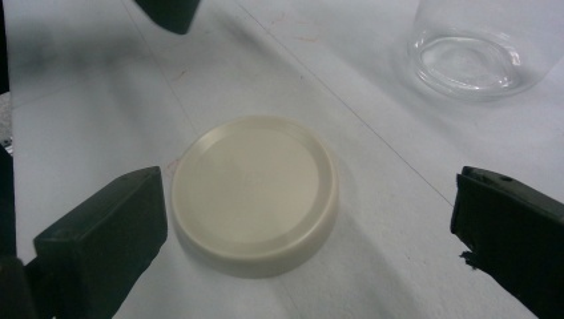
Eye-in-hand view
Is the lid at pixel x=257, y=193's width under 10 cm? yes
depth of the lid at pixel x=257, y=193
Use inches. 5.4 in
